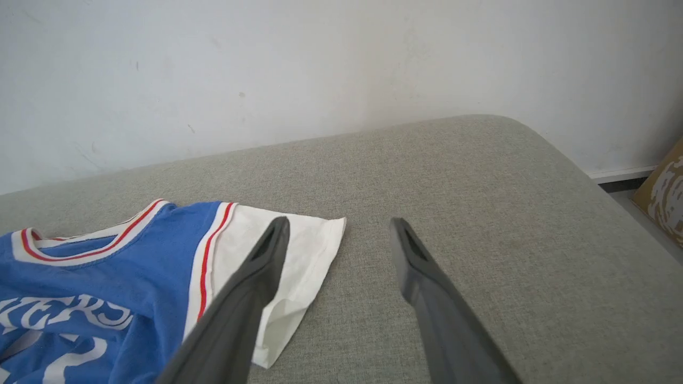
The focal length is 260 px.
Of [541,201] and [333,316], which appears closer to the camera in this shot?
[333,316]

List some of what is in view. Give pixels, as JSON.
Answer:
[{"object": "cardboard box", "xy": [664, 192]}]

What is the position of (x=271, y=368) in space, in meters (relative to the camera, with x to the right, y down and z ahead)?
(-0.048, 0.110, 0.180)

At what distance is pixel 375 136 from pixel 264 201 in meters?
0.201

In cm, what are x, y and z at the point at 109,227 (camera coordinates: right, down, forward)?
(-26.7, 1.8, 29.5)

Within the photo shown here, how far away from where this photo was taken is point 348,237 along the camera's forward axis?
0.834ft

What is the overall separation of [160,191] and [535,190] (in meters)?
0.458

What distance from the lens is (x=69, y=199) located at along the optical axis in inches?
14.06

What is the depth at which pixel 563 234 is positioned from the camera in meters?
0.233

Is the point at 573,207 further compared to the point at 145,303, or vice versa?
the point at 573,207

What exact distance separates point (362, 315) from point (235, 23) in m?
0.436

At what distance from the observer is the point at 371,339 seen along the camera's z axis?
0.617ft

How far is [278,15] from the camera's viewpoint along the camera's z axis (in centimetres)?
37.3

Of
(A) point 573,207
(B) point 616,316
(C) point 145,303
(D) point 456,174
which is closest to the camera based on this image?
(B) point 616,316

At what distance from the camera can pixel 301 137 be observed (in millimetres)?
513

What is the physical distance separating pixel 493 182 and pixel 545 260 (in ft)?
0.361

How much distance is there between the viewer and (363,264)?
0.231m

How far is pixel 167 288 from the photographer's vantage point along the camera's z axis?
0.225 m
